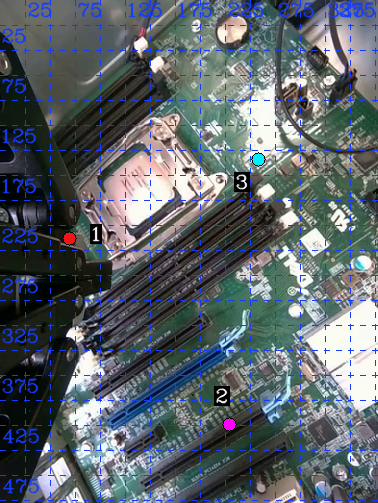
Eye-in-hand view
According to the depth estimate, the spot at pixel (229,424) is 7.2 inches from the camera.
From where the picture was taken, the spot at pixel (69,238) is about 4.4 inches away.
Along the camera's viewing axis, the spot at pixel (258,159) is 7.8 inches out.
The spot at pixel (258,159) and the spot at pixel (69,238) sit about 5.3 inches from each other.
